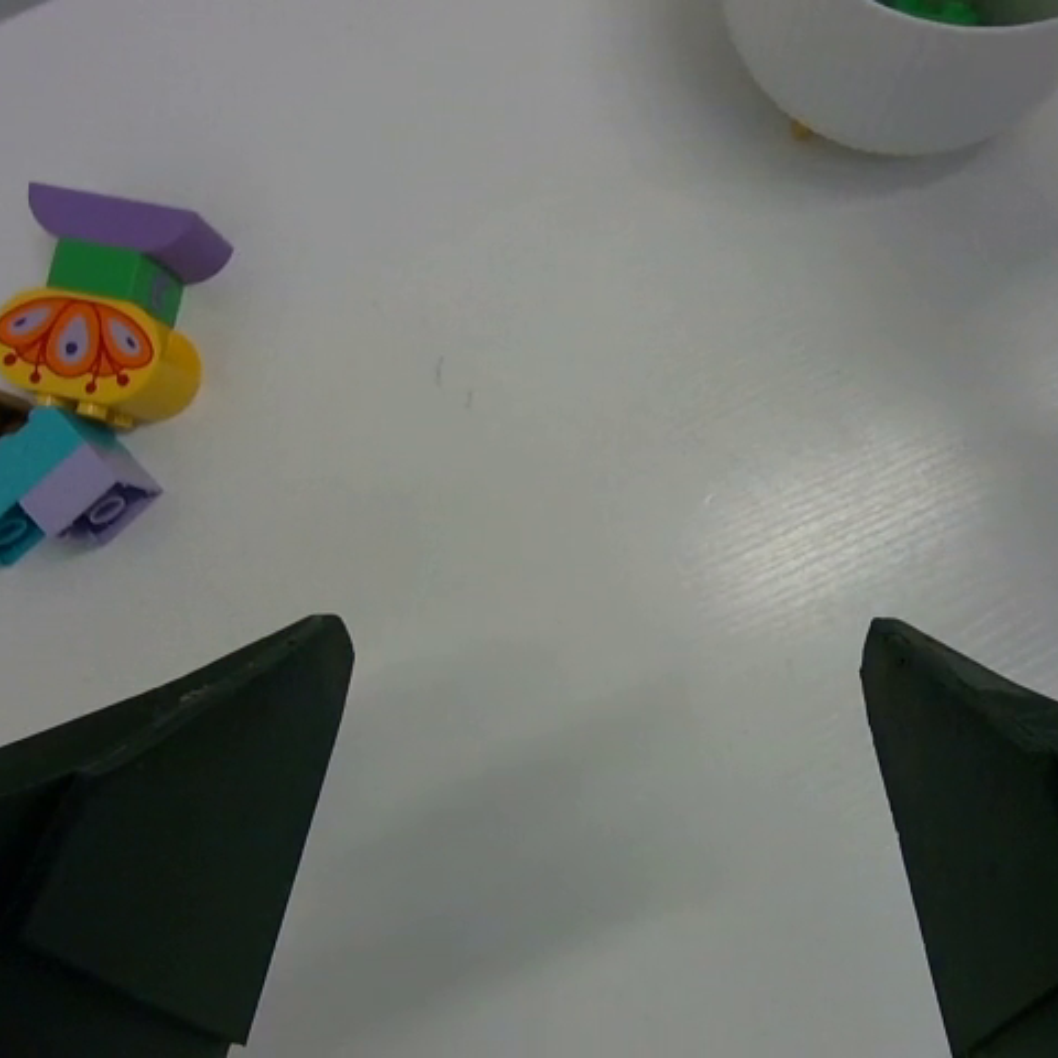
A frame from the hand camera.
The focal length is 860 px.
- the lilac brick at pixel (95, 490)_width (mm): 40
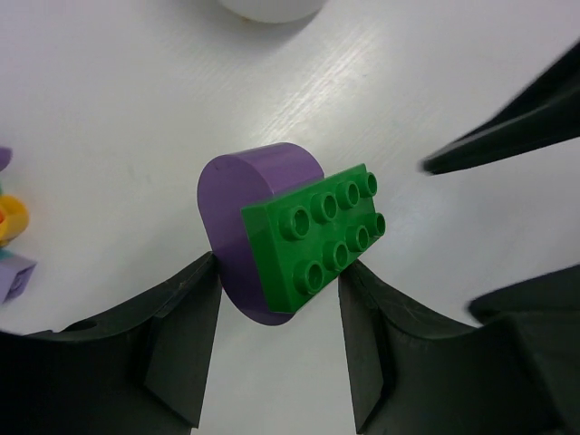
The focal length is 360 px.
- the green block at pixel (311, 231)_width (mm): 29
